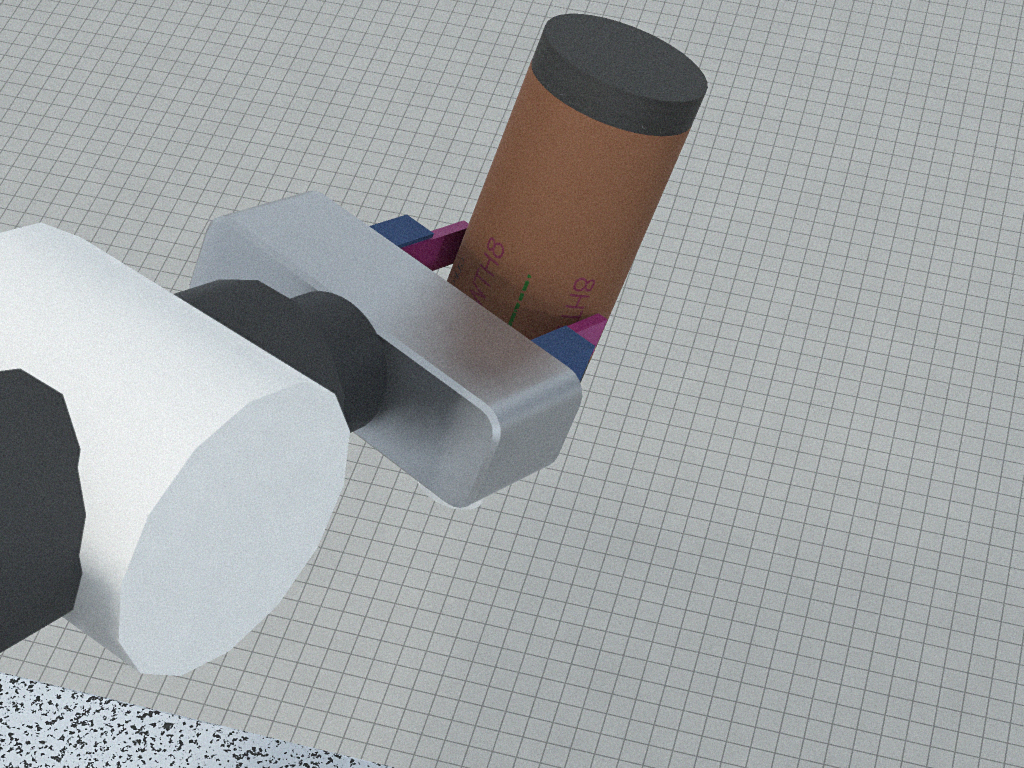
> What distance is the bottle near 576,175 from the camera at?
Around 83 cm.
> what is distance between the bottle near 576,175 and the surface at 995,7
Looks like 217 cm.
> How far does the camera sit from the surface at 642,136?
Depth: 83 cm.
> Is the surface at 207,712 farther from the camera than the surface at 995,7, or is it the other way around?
I'd go with the surface at 995,7.
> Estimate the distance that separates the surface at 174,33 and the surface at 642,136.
About 209 cm.
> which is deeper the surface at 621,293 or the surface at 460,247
The more distant is the surface at 621,293.
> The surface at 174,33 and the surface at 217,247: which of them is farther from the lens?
The surface at 174,33 is more distant.
